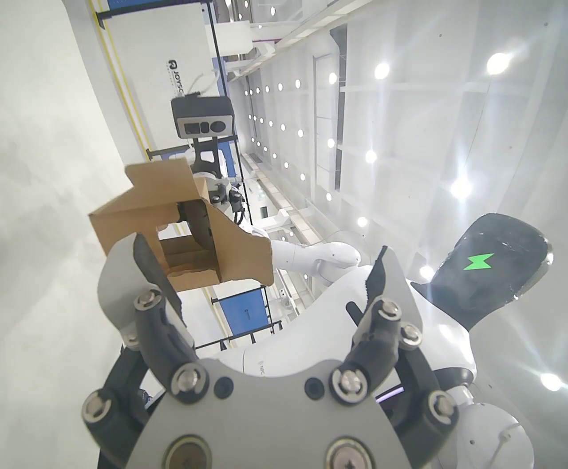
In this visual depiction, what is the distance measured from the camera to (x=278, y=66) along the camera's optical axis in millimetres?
5951

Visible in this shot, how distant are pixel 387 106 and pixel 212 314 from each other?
5.014 metres

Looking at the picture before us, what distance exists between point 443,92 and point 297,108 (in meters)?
3.833

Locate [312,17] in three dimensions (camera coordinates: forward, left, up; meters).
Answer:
(3.738, -0.778, 4.155)

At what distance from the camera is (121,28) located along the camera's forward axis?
77.82 inches

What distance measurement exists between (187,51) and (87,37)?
0.969 m

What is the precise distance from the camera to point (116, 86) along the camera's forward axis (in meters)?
2.162

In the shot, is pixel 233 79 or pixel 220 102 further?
pixel 233 79

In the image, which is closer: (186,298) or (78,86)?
(78,86)

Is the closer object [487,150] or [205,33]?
[205,33]

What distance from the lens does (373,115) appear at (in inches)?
159.74

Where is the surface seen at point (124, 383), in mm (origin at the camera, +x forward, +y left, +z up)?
(65, 48, -47)

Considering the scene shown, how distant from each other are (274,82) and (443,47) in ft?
15.939

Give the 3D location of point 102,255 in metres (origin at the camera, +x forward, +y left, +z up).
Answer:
(0.388, 0.317, -0.031)

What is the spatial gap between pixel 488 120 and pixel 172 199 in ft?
14.472

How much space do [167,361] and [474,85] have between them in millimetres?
4434

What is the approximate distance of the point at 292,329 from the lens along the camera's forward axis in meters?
0.485

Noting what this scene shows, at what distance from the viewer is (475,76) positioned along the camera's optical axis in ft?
8.611

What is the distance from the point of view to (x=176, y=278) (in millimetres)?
171

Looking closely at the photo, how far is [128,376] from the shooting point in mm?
67

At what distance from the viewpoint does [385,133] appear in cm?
398.5

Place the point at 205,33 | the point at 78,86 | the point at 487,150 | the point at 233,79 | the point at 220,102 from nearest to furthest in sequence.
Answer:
1. the point at 220,102
2. the point at 78,86
3. the point at 205,33
4. the point at 487,150
5. the point at 233,79

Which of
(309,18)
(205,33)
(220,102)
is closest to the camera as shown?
(220,102)
